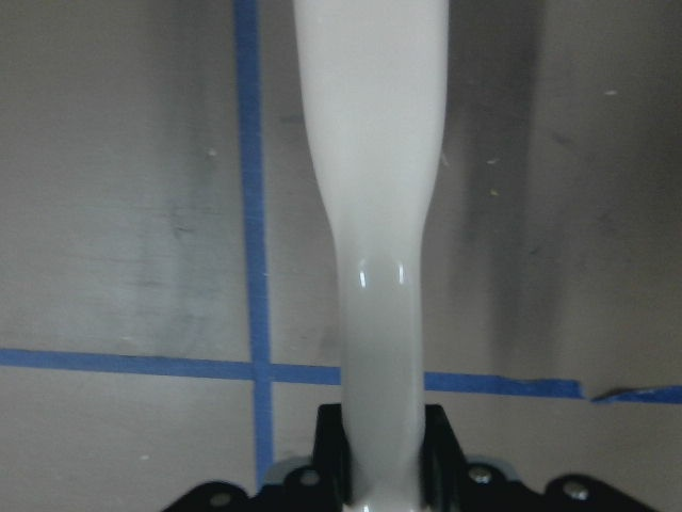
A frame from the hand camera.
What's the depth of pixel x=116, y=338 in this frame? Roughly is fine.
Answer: About 245 mm
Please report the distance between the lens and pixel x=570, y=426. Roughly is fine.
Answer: About 241 mm
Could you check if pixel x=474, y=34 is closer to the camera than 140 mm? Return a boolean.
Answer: False
